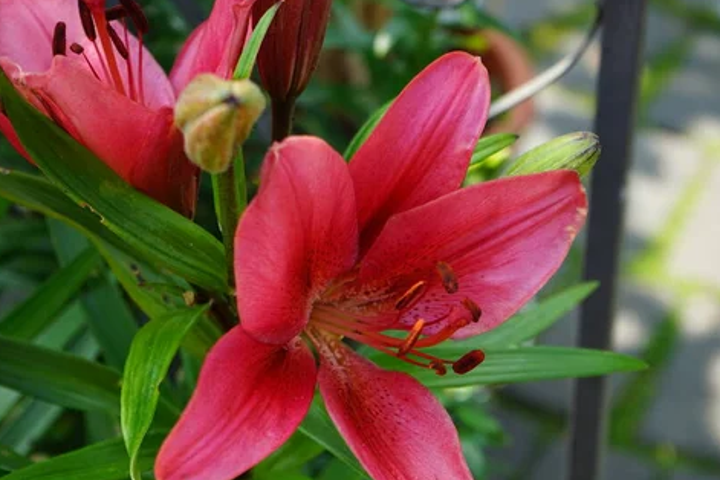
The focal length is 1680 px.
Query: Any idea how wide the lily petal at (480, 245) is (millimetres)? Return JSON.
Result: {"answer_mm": 38}
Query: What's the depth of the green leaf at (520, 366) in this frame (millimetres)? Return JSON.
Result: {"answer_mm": 566}
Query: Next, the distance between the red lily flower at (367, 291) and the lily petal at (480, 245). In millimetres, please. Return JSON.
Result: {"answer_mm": 42}
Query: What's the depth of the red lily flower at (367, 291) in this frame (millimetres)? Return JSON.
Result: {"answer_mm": 501}
